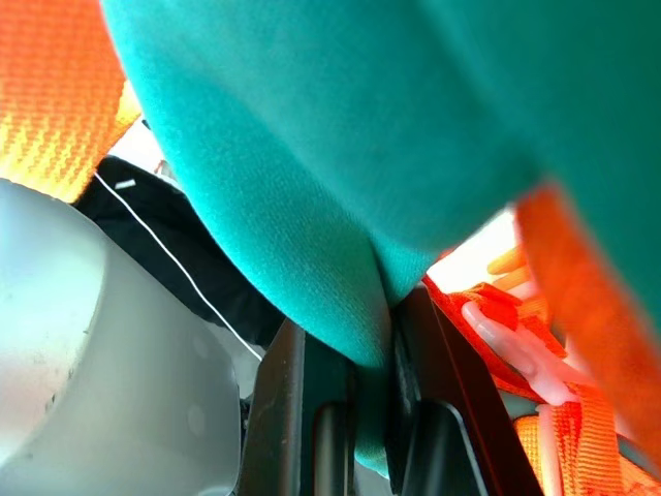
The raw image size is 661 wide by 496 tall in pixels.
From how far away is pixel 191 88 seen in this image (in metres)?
0.058

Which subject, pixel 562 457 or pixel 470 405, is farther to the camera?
pixel 562 457

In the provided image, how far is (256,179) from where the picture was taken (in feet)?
0.192

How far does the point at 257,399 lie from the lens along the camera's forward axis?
0.061 metres

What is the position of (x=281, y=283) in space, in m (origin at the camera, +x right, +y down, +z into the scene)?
(-0.007, 0.005, 0.061)

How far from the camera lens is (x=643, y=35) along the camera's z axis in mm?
67

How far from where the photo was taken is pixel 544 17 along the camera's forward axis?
63 millimetres

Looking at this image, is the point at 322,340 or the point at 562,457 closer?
the point at 322,340

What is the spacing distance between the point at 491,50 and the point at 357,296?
44 millimetres

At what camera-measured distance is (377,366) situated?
0.217 feet

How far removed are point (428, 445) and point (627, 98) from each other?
69 mm

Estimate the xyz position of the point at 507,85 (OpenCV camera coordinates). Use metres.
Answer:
(0.030, -0.027, 0.067)

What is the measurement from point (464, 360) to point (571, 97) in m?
0.049

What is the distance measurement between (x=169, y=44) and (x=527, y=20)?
2.13 inches

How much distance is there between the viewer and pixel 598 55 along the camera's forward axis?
67 mm

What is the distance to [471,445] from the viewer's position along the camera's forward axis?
5.5 cm

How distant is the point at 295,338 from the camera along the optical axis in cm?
6.4

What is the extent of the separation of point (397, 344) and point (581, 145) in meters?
0.051

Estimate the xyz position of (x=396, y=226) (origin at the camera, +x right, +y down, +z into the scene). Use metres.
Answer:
(0.011, -0.003, 0.065)

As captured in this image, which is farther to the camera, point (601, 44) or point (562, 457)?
point (562, 457)
